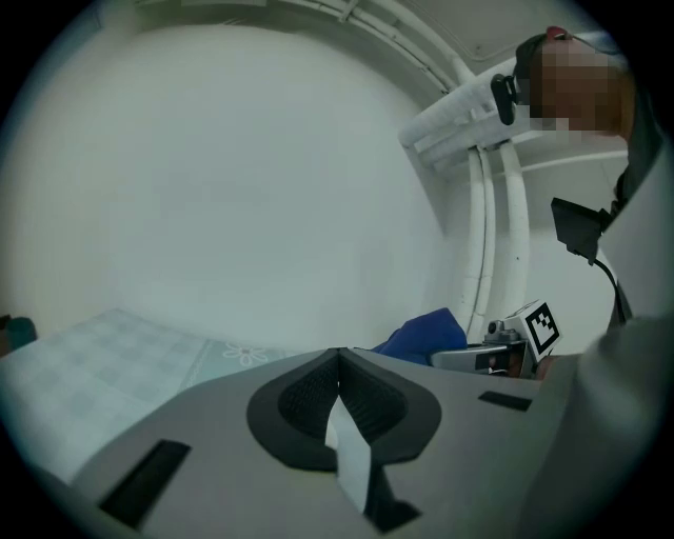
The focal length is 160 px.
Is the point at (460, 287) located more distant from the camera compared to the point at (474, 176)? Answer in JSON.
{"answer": true}
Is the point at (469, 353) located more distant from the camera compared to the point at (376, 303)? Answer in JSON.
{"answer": false}
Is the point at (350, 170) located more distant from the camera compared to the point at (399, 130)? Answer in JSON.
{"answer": false}
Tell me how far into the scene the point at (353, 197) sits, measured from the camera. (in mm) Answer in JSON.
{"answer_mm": 676}
